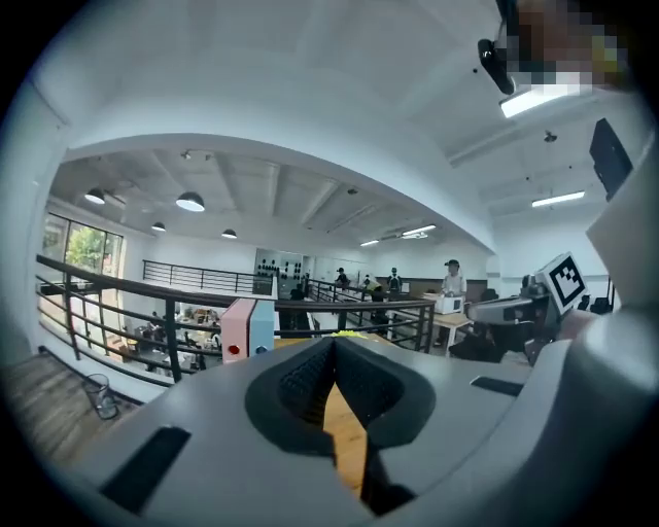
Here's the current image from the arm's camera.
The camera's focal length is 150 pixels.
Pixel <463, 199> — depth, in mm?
Pixel <463, 199> sits 2231 millimeters from the camera.

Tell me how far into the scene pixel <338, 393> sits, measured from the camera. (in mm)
Pixel <338, 393> lies at roughly 475 millimeters from the camera.

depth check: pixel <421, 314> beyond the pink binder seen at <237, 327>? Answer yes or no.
Yes

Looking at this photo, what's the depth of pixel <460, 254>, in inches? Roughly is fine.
Pixel <460, 254> sits 169 inches from the camera.

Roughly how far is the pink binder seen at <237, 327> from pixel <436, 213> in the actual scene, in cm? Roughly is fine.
A string stretched from the pink binder seen at <237, 327> to pixel <436, 213> would measure 230 centimeters.

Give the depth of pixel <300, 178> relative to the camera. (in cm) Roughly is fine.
From where the picture was taken, pixel <300, 178> is about 381 centimeters away.

